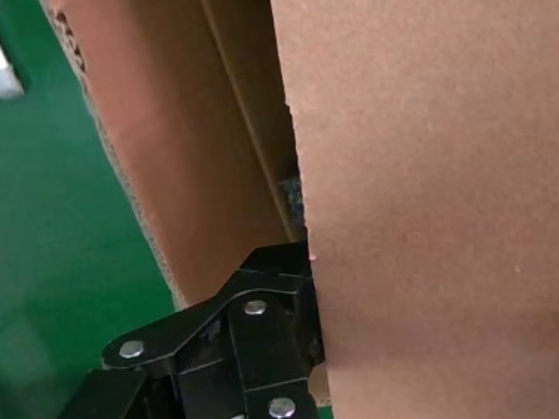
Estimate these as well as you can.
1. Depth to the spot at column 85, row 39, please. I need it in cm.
Depth: 31.6 centimeters.
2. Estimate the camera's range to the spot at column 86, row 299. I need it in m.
It's 1.607 meters away.
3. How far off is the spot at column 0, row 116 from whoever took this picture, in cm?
It's roughly 139.6 centimeters from the lens.
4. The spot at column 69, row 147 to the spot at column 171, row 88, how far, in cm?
Straight line: 107.0 centimeters.
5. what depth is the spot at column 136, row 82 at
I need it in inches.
Maybe 13.7 inches.
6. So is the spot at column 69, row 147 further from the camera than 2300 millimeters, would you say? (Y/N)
N
